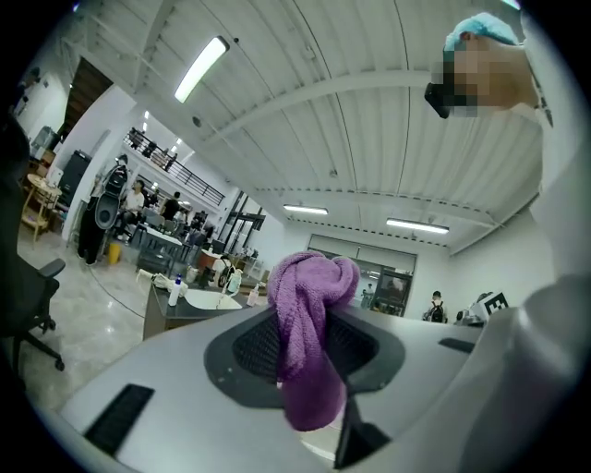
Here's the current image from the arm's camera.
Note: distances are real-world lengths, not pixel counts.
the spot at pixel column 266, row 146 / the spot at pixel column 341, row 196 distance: 1.70 meters
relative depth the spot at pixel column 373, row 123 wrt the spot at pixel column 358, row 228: -2.84 meters
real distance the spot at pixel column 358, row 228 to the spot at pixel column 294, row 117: 3.44 meters
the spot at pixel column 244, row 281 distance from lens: 4.07 meters
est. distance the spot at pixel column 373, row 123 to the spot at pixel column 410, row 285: 4.06 meters
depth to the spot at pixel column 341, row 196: 2.70 meters
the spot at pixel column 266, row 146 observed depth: 2.16 meters
